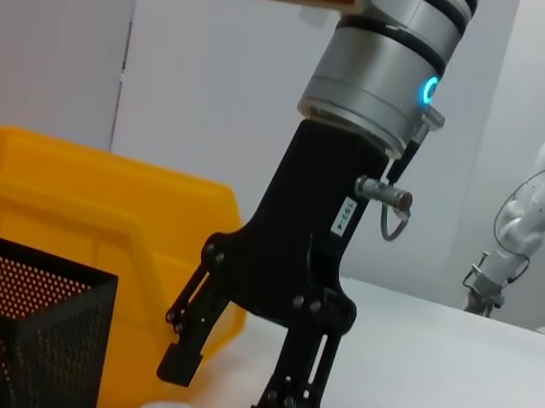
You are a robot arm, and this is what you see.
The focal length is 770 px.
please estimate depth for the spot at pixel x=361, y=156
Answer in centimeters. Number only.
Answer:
35.9
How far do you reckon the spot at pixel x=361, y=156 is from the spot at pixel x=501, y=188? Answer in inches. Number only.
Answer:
87.9
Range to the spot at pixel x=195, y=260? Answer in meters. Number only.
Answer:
0.549
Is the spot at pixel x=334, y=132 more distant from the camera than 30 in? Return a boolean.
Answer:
false
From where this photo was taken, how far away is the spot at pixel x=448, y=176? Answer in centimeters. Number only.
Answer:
82.7
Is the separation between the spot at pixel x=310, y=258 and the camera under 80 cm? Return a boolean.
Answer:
true
